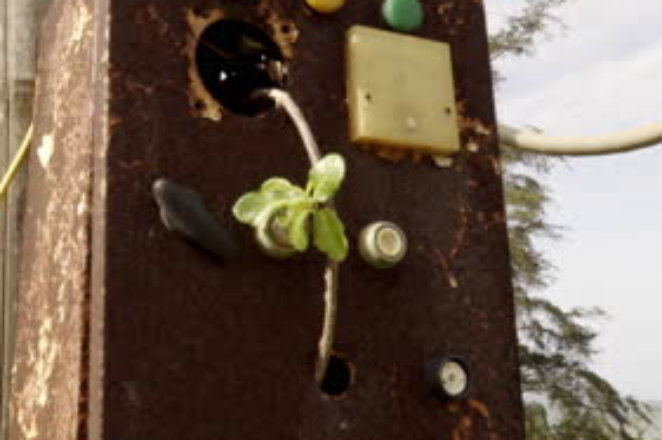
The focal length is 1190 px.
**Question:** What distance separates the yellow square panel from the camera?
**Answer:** That's 897 mm.

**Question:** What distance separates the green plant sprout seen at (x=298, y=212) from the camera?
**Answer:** That's 787 mm.

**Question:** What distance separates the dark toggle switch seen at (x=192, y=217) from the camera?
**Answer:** That's 788 mm.

